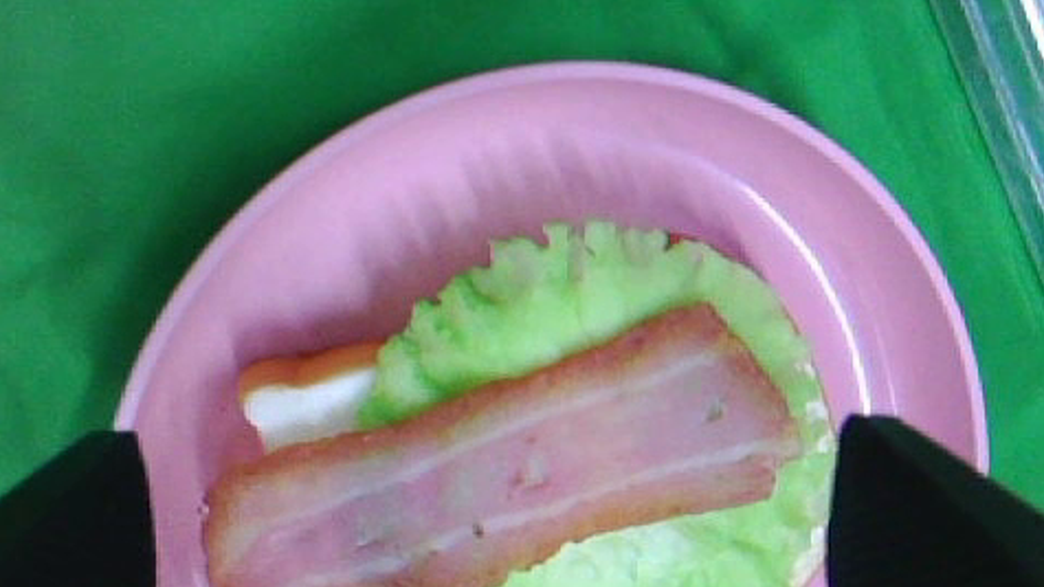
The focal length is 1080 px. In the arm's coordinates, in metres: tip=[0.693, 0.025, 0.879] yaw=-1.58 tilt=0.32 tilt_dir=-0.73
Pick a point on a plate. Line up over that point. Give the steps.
Plate: pixel (398, 201)
Spot straight below the gripper: (347, 273)
Offset right in the image ≈ 0.012 m
Offset up in the image ≈ 0.018 m
Image right, in the arm's axes = (cos(yaw), sin(yaw)) = (cos(-1.58), sin(-1.58)) = (-0.009, -1.000)
Image up, in the arm's axes = (-sin(yaw), cos(yaw)) = (1.000, -0.009)
Move = offset right · image right + offset up · image up = 0.012 · (-0.009, -1.000) + 0.018 · (1.000, -0.009) = (0.018, -0.012) m
Goal = tip + move = (0.693, 0.025) + (0.018, -0.012) = (0.711, 0.013) m
Distance to move = √(0.018² + (-0.012)²) = 0.022 m
Lined up to begin with (within 0.02 m)? 0.022 ≥ 0.02, so no
